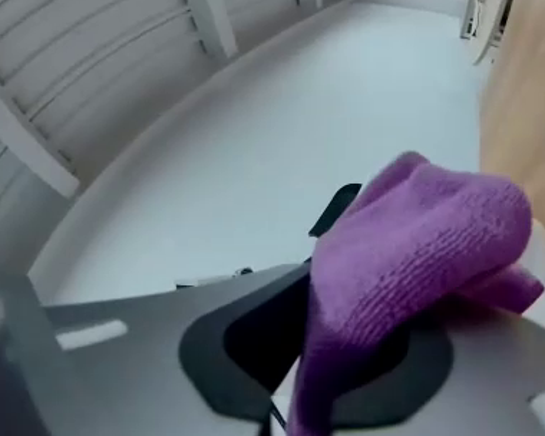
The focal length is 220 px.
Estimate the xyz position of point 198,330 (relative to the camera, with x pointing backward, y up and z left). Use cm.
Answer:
(-6.3, -3.3, 2.2)

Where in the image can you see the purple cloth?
(420, 238)

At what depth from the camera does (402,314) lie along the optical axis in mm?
60

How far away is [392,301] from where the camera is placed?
6.2 centimetres

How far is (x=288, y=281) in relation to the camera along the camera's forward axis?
0.276 ft

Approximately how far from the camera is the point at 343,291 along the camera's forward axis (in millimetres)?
73

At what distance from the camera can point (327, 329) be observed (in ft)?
0.251

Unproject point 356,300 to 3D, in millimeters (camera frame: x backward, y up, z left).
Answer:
(-69, -28, -26)

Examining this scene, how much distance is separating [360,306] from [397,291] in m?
0.013

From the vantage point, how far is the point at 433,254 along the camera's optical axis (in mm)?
56

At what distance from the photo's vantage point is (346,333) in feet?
0.231

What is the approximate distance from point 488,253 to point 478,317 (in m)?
0.021

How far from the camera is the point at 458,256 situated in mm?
52
